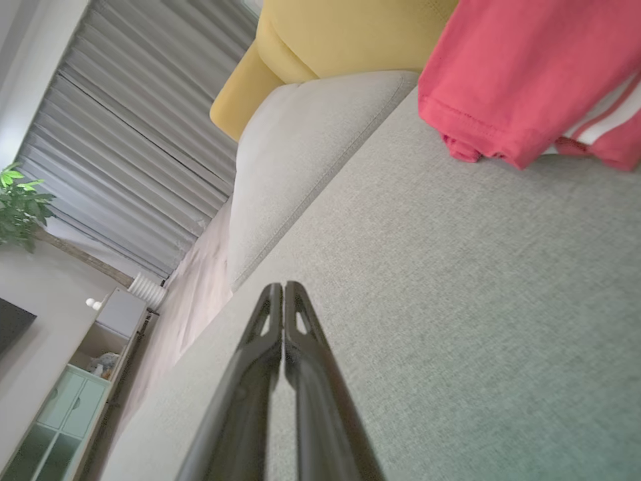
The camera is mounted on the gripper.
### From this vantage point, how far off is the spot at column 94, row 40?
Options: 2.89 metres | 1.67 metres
2.89 metres

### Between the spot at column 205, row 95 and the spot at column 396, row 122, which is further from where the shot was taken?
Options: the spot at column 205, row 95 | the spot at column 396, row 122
the spot at column 205, row 95

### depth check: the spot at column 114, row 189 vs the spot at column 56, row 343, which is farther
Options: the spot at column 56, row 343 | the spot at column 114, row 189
the spot at column 114, row 189

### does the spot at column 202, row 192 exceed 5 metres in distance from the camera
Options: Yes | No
No

